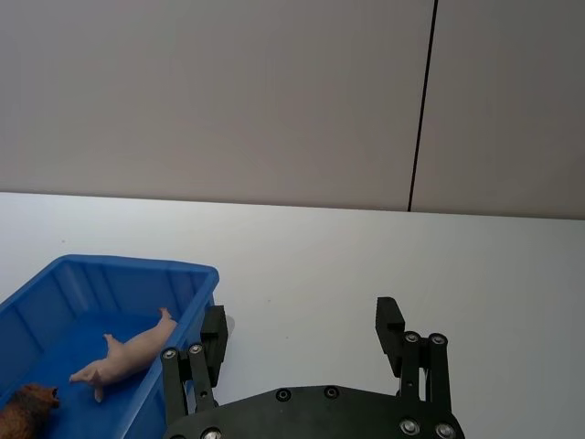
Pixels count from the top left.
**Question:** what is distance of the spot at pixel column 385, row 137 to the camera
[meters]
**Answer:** approx. 0.504 m

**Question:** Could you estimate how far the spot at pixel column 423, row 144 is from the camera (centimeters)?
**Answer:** approx. 49.8 cm

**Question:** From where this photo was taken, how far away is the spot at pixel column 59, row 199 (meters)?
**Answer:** approx. 0.641 m

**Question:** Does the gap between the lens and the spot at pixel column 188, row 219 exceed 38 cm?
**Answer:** yes

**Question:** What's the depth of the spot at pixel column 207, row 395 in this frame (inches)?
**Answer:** approx. 5.1 in

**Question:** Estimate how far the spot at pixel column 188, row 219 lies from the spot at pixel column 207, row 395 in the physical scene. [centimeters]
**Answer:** approx. 45.7 cm

